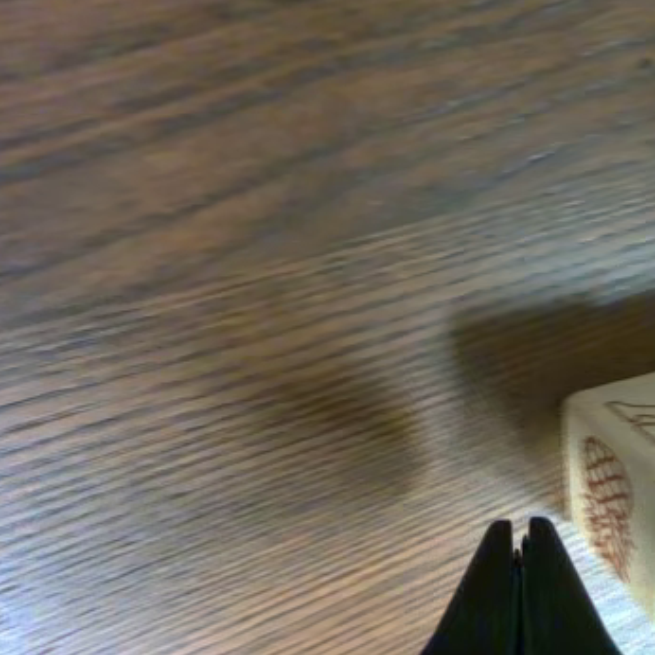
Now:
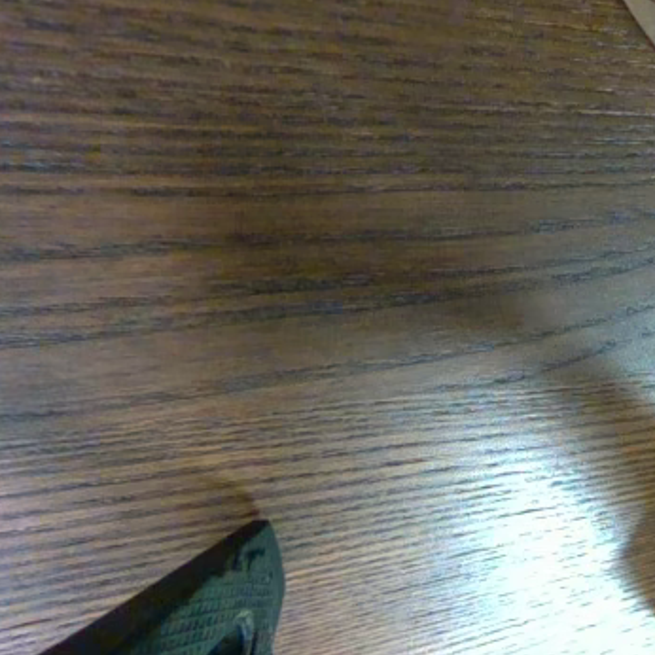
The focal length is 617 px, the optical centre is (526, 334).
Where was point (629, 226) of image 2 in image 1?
[262, 23]
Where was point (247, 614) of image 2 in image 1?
on the gripper
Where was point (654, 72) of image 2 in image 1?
out of view
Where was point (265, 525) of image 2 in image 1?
on the gripper
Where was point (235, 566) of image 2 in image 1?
on the gripper
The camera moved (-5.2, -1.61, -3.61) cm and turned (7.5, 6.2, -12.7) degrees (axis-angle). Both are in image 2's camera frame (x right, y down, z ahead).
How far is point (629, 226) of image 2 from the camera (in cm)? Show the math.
Same point in image 1: (262, 23)
Lens distortion: small
Corrected for the turn = (262, 23) rotated by (-7.5, -6.2, 12.7) degrees = (266, 51)
Parallax in x = 266 - 629 = -363 px
Pixels from centre = 266 - 526 = -260 px
Depth = (focal length * move right - pixels from centre * move ahead) / parallax = (617 * (-5.2) - (-260) * (-3.61)) / (-363) = (-3208.4 - 938.6) / (-363) = -4147 / (-363) = 11.4 cm
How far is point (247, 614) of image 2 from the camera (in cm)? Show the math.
Same point in image 1: it moves with the camera, so can't triangulate
Depth ~ 8.3 cm
